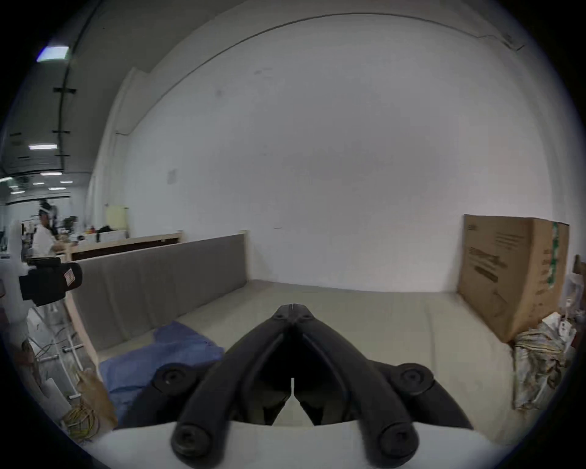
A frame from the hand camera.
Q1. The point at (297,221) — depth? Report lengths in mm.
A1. around 1180 millimetres

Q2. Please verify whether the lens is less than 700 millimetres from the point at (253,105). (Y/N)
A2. N

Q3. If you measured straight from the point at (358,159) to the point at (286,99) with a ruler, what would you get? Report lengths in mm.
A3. around 758 millimetres

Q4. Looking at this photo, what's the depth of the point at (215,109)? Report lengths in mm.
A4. around 1351 millimetres

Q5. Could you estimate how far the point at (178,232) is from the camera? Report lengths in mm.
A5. around 1686 millimetres

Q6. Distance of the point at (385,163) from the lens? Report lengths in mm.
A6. around 923 millimetres

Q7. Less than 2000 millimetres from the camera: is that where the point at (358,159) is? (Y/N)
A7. Y

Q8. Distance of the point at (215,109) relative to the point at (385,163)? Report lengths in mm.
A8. around 1651 millimetres

